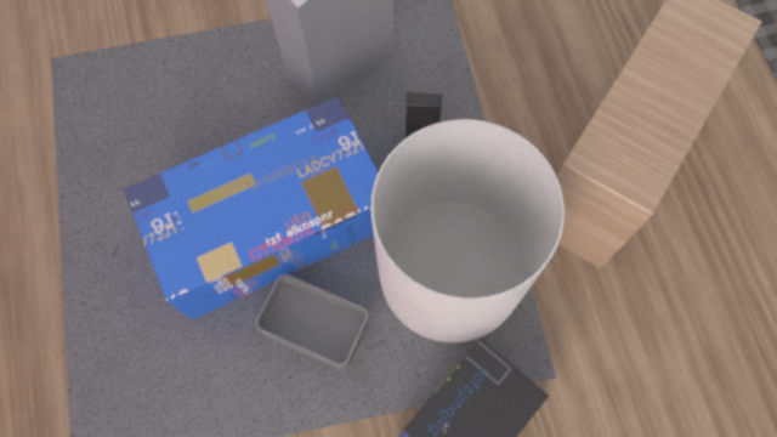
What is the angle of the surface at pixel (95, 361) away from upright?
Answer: Around 90 degrees.
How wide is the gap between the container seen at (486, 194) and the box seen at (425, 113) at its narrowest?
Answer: Around 5.6 centimeters.
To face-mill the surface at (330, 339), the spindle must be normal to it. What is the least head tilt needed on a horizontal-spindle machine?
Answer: Around 90 degrees.
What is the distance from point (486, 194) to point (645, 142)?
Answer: Around 13.2 centimeters.
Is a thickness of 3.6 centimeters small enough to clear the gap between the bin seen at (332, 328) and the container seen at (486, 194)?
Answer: No.
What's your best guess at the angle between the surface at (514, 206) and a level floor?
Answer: Around 89 degrees.
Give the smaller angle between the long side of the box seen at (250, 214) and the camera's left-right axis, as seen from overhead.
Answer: Around 26 degrees.
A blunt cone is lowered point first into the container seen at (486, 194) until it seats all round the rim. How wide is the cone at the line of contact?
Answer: Around 11.7 centimeters.
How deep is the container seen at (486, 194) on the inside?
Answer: Around 14.3 centimeters.
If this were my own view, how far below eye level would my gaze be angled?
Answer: Around 70 degrees.
